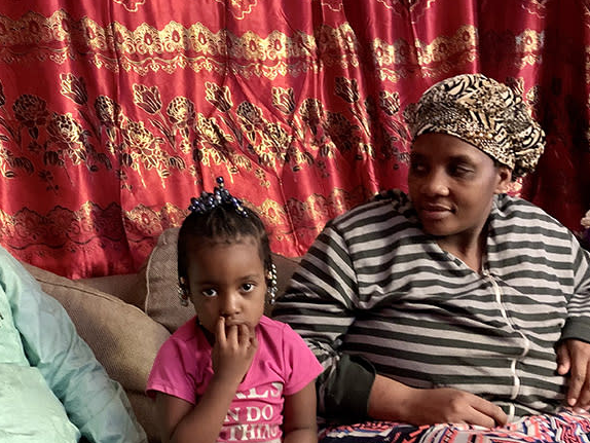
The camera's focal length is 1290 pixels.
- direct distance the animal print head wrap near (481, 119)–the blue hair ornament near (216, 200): 0.63 m.
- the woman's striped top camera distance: 2.86 m.
